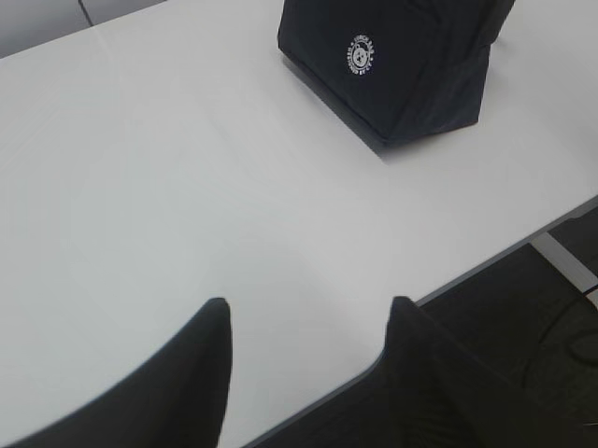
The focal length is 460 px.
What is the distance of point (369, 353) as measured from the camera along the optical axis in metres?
0.327

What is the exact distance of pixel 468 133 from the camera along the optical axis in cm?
45.1

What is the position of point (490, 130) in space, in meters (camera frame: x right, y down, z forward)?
(0.184, -0.079, 0.453)

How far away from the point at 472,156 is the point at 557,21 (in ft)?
0.864

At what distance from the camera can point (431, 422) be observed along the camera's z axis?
8.4cm

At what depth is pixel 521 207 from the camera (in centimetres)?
39.6

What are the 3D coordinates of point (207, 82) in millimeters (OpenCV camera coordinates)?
(-105, -142, 507)

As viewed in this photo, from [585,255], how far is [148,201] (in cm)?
112.5

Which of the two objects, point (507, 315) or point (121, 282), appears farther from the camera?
point (507, 315)

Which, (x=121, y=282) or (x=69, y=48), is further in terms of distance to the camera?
(x=69, y=48)

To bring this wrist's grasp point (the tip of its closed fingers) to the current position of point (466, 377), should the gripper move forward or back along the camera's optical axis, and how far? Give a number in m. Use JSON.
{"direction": "back", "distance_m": 0.039}

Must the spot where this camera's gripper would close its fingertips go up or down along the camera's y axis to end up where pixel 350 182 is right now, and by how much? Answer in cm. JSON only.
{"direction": "up", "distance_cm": 5.8}

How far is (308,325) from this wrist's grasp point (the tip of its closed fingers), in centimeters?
22.6

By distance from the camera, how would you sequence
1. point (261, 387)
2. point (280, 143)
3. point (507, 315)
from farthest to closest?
point (507, 315), point (280, 143), point (261, 387)

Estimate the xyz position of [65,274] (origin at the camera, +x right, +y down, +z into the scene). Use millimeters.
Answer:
(-191, 52, 372)

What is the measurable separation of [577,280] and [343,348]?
101.1 cm

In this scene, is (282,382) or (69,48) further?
(69,48)

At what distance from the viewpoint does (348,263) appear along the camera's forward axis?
0.370m

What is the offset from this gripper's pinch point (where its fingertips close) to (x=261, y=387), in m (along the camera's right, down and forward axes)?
(-0.031, 0.091, 0.200)

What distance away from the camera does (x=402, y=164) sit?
1.409ft

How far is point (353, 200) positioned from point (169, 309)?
17.9 centimetres

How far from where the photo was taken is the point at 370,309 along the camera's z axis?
1.135ft

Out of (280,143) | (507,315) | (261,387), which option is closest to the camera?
(261,387)

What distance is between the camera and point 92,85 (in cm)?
50.9

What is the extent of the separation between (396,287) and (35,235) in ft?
1.001

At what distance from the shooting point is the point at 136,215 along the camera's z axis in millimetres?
404

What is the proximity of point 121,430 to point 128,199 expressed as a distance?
1.235 feet
